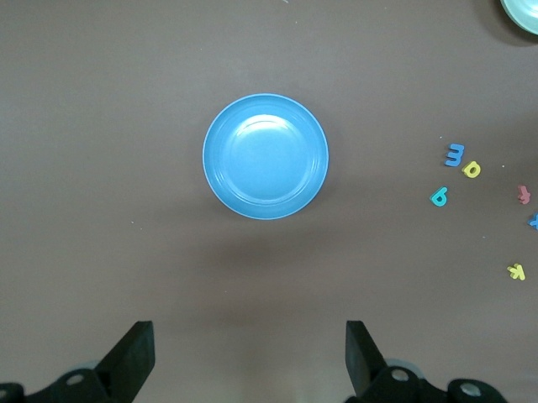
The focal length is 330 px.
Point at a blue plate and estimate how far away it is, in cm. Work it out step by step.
Position in the image: (266, 150)
Opposite edges: (203, 157), (328, 157)
Apparent size = 328 - 203 = 125 px
True size: about 19.7 cm
Depth = focal length * true size / apparent size = 330 * 19.7 / 125 = 52.0 cm
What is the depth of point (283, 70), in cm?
50.7
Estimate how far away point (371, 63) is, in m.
0.508
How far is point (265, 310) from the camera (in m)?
0.599
